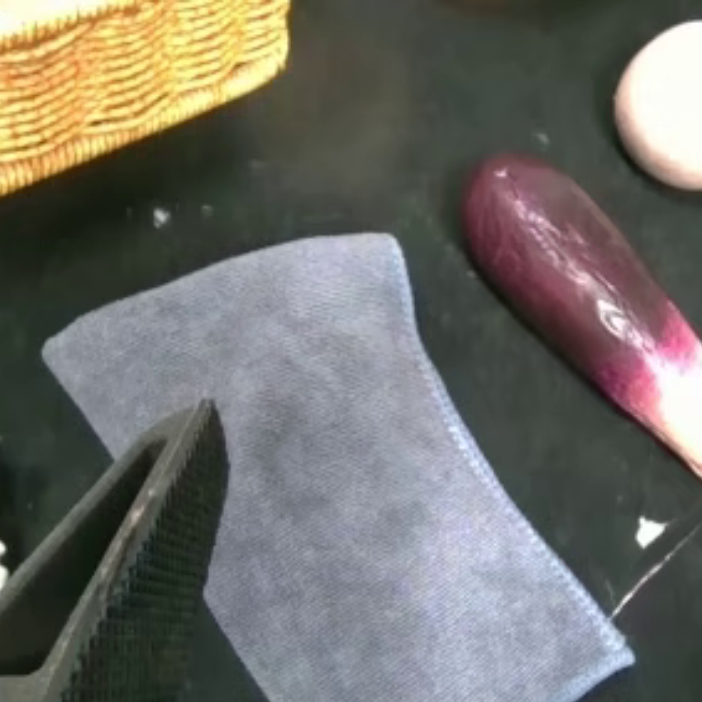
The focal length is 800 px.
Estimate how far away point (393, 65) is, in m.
0.32
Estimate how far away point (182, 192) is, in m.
0.27
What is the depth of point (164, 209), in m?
0.27
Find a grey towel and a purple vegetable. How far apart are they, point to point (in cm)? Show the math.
Grey towel: pixel (417, 631), depth ≈ 23.0 cm
Purple vegetable: pixel (551, 251), depth ≈ 28.0 cm
Difference across the image ≈ 12.9 cm
Depth difference = 28.0 − 23.0 = 5.0 cm
Total distance = √(difference across the image² + depth difference²) = √(12.9² + 5.0²) = 13.8 cm
